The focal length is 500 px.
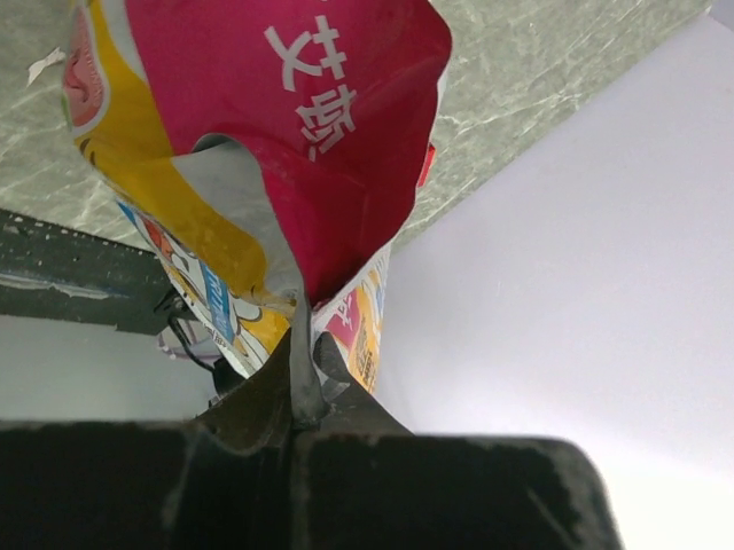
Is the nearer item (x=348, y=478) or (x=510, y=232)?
(x=348, y=478)

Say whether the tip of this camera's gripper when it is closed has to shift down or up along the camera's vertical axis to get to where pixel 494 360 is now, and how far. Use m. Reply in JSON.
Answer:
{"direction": "down", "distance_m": 0.114}

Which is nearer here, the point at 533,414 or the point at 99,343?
the point at 99,343

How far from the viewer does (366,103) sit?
151 millimetres

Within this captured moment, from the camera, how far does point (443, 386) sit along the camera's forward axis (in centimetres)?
80.4

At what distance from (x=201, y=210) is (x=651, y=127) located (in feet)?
2.580

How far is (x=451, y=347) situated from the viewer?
0.809 m

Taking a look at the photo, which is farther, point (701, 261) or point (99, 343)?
point (701, 261)

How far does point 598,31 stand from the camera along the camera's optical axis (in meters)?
0.611

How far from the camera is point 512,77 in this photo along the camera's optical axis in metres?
0.588

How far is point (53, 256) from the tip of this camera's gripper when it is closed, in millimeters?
377

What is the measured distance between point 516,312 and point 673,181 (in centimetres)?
28.4

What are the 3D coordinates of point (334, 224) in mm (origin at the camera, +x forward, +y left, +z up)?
(140, 9, 14)

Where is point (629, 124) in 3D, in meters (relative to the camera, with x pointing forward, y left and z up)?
(0.763, -0.390, 0.225)

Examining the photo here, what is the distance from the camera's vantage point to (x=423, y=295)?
0.842 m

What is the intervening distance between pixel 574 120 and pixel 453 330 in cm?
37.1

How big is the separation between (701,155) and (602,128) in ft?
0.441

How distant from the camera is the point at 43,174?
0.350 m

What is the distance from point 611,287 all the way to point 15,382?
78.6cm

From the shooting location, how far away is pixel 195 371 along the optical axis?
0.778 metres

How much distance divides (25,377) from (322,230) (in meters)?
0.565

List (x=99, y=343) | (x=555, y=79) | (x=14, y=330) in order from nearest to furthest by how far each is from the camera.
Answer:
1. (x=14, y=330)
2. (x=99, y=343)
3. (x=555, y=79)

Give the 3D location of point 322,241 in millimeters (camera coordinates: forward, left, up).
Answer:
(135, 12, 9)

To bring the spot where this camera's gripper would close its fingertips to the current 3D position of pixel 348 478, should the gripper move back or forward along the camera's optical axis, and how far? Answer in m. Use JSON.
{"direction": "back", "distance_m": 0.117}

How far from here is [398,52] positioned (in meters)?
0.149

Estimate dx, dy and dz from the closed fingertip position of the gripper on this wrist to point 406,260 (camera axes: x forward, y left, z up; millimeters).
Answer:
(715, -83, 43)

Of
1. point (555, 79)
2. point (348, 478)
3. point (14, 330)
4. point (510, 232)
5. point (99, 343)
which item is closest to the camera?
point (348, 478)
